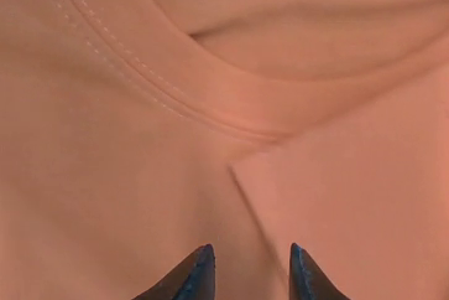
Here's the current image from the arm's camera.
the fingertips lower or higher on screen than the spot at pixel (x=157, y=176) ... lower
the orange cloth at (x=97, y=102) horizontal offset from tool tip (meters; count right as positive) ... -0.050
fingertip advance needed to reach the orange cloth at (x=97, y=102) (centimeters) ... 4.2
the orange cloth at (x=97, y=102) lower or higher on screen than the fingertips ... higher
